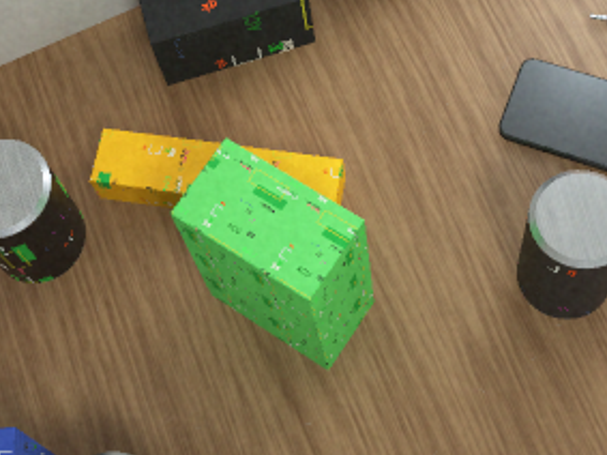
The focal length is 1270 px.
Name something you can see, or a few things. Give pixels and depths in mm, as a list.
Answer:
- box [277, 252]: 764 mm

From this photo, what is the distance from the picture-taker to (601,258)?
0.799 m

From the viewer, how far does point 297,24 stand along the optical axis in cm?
97.0

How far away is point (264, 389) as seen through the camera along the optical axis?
91.2 centimetres

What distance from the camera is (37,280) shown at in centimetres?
94.2
